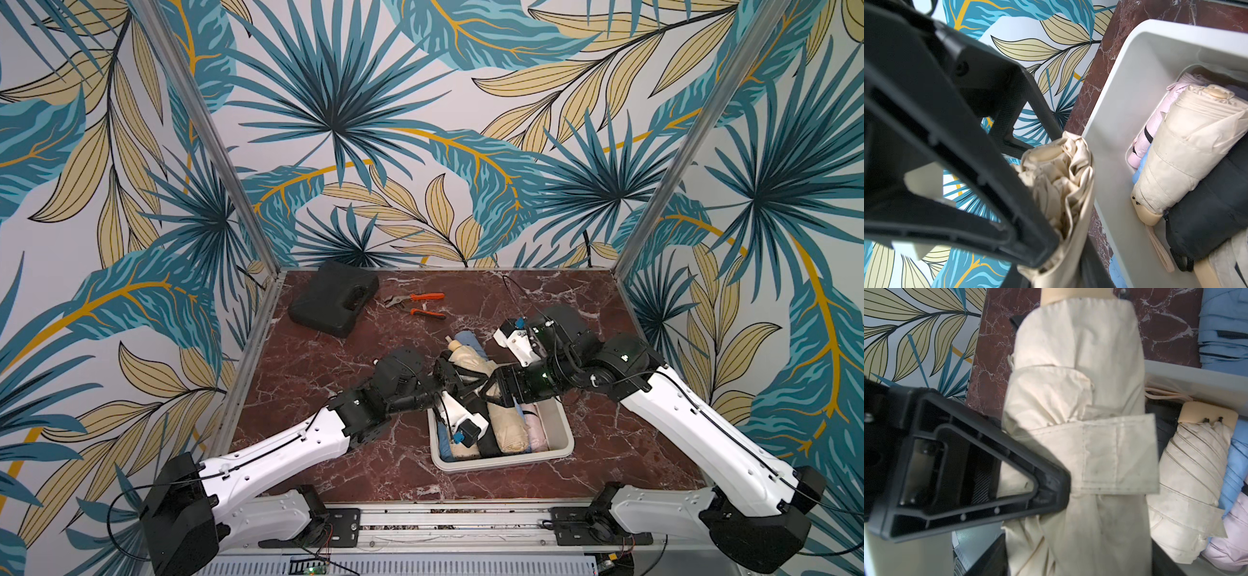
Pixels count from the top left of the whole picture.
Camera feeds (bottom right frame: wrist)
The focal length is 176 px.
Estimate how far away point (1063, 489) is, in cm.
7.3
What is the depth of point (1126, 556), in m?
0.07
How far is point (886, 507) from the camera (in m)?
0.08
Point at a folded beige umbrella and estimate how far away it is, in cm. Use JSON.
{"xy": [1084, 396], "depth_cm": 7.4}
